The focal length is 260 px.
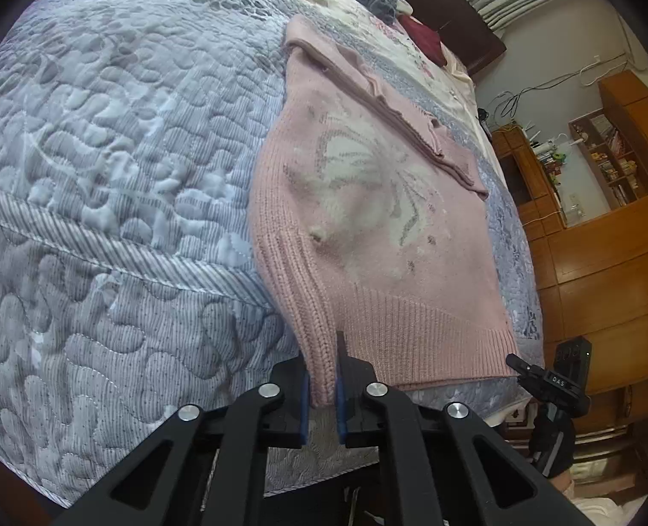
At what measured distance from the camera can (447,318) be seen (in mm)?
264

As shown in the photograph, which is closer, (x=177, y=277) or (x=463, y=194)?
(x=177, y=277)

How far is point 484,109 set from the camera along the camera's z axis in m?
1.753

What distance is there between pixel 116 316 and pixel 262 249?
3.27 inches

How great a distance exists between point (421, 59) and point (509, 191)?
1.586 meters

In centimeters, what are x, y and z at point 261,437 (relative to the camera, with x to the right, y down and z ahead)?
(-1.7, 4.8, 5.9)

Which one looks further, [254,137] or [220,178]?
[254,137]

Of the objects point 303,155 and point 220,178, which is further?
point 303,155

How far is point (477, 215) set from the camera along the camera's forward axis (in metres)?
0.431

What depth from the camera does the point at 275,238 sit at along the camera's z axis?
4.68 inches

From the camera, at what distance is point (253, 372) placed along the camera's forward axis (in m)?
0.134

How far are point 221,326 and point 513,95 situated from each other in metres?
2.709

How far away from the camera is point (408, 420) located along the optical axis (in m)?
0.061

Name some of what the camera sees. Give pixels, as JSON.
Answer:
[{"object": "bed", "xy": [107, 161]}]

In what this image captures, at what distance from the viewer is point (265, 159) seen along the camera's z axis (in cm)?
15.4

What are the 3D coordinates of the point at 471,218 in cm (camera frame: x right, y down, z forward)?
(26.6, -8.2, 41.5)

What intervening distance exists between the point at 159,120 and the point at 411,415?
0.197m

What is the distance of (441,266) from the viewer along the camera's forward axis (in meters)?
0.284
